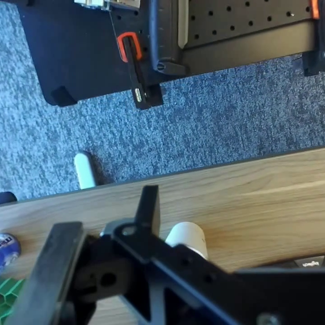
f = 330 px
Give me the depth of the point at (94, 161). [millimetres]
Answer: 1372 millimetres.
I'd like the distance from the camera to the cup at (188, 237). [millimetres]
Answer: 485 millimetres.
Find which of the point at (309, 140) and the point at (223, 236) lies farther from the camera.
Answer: The point at (309, 140).
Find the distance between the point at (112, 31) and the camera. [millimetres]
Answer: 492 millimetres.
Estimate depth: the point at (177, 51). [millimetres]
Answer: 445 millimetres.
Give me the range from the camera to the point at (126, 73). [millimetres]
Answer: 501 millimetres.
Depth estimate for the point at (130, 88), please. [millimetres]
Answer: 508 millimetres.
